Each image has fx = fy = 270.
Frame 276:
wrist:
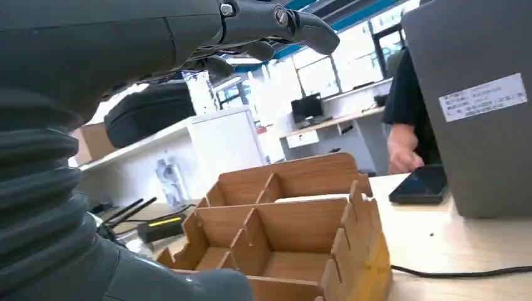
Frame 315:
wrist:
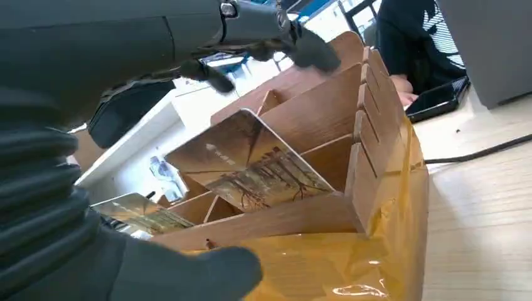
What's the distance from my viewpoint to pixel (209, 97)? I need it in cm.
60.7 cm
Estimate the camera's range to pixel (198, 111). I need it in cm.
57.5 cm
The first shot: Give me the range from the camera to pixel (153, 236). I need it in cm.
58.6 cm
